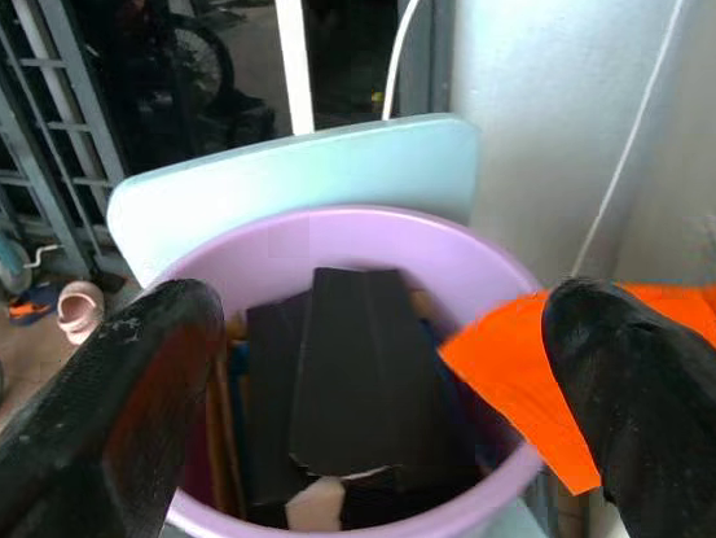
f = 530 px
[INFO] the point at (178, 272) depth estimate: 18.0 in
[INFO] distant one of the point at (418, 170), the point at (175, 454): the point at (418, 170)
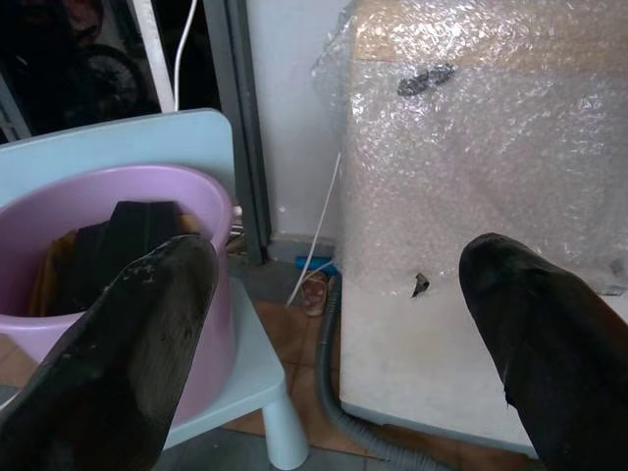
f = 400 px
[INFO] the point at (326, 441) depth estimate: 35.5 in
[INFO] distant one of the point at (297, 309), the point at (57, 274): the point at (297, 309)
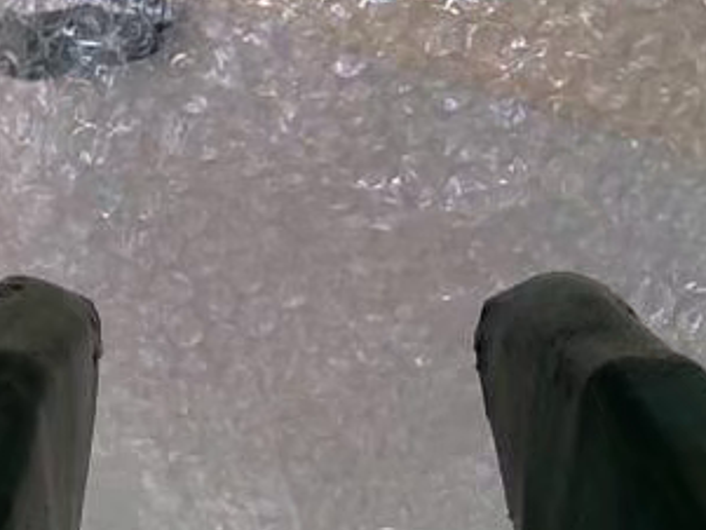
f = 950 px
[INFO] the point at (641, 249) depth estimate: 8.0 in
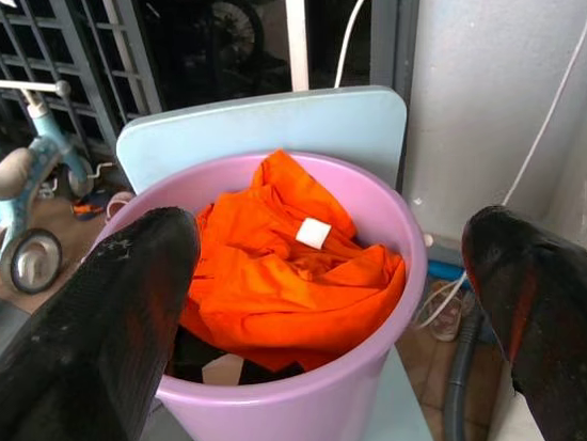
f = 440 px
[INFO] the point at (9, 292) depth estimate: 49.0 in
